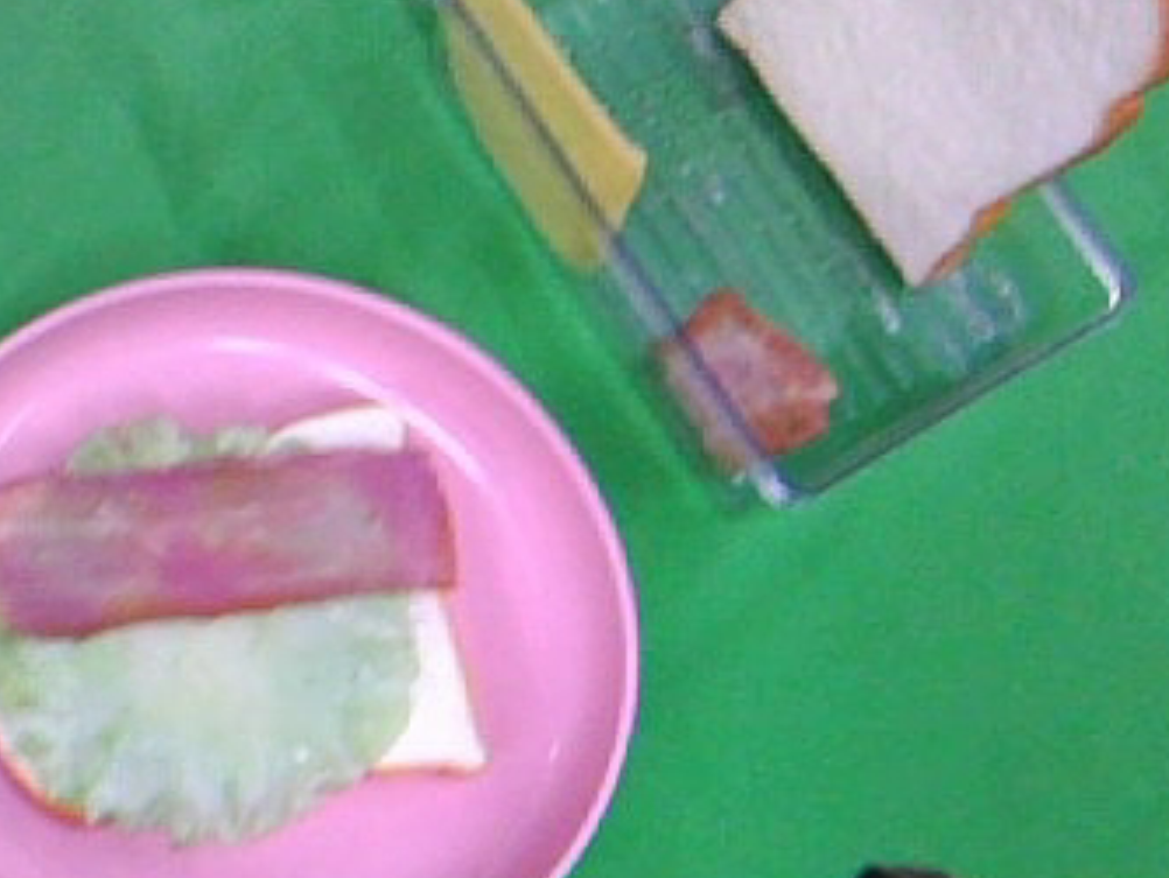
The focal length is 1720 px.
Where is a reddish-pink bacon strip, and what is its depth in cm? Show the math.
Position in the image: (89, 550)
Endpoints: (210, 464), (223, 614)
Apparent size = √((223 - 210)² + (614 - 464)²) = 151 px
Actual size ≈ 4.1 cm
Depth = focal length × actual size / apparent size = 1720 × 4.1 / 151 = 46.7 cm
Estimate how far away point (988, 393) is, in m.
0.528
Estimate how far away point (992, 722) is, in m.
0.521
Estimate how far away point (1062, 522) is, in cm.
54.2
